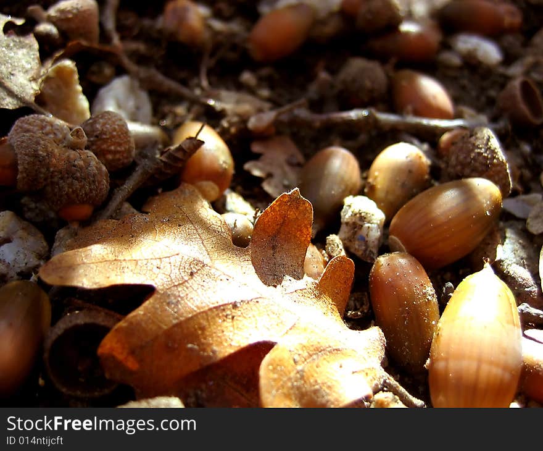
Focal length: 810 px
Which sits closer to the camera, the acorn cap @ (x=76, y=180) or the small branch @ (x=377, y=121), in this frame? acorn cap
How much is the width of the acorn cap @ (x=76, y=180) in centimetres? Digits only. 1.3
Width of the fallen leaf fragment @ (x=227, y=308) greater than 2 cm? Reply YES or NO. YES
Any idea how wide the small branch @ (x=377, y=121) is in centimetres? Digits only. 0.4
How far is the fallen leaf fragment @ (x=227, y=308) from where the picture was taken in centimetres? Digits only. 14.4
